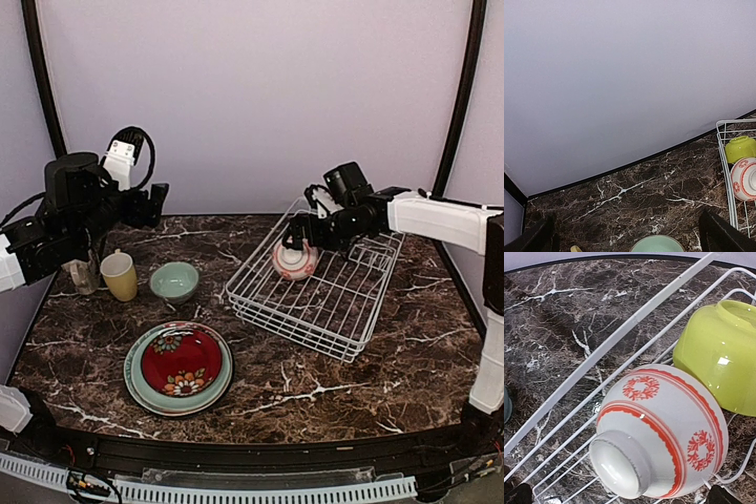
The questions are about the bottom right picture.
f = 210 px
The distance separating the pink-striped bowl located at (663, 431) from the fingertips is 4.6 centimeters.
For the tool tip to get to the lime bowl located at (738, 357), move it 7.8 centimeters to the right, 6.0 centimeters up and 5.5 centimeters forward.
